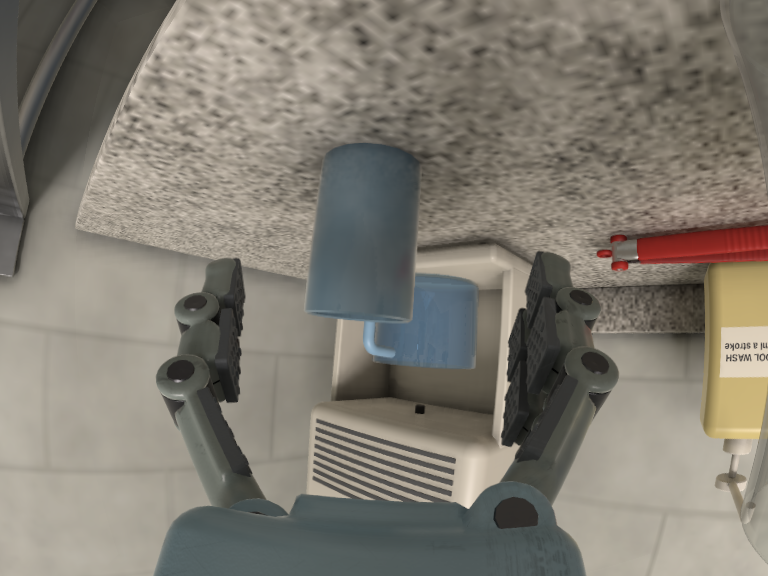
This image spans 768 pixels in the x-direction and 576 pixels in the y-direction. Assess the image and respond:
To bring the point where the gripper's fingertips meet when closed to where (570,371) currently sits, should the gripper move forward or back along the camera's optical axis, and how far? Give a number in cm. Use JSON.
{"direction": "back", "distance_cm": 6.1}

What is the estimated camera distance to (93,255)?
1.482 feet

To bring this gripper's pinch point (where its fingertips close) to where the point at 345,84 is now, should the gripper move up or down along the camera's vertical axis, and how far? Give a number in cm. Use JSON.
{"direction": "up", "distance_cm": 8.7}

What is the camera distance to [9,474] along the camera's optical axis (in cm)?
32.1

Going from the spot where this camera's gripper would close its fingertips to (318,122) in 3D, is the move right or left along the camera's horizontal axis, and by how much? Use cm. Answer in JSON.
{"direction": "left", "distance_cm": 3.2}

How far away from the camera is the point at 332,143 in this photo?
0.667 ft

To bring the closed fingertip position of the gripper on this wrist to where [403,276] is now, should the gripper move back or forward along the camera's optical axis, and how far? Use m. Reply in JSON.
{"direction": "forward", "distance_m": 0.055}

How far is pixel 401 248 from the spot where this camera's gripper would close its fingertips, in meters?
0.06

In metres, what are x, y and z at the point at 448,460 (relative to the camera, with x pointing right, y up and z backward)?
(0.059, -0.158, -0.334)

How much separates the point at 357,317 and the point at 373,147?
10.3 cm

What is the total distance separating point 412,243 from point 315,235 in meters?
0.05

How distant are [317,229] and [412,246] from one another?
0.169 ft

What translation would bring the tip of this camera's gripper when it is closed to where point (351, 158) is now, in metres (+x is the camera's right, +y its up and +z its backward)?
(-0.017, 0.070, -0.055)

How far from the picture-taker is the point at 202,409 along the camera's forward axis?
8.3 cm

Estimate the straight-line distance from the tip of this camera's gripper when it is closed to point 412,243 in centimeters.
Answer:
7.0

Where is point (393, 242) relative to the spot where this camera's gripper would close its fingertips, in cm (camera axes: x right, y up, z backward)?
(0.5, 2.4, -5.2)

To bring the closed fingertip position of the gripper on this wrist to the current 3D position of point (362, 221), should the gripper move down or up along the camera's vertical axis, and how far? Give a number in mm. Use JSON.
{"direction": "up", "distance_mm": 35}

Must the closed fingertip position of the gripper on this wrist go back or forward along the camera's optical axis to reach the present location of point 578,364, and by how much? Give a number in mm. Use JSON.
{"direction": "back", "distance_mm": 61}

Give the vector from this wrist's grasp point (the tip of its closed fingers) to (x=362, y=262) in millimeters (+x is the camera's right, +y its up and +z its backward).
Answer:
(-10, 14, -45)

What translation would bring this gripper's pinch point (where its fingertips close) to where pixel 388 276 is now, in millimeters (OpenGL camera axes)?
(2, 7, -48)
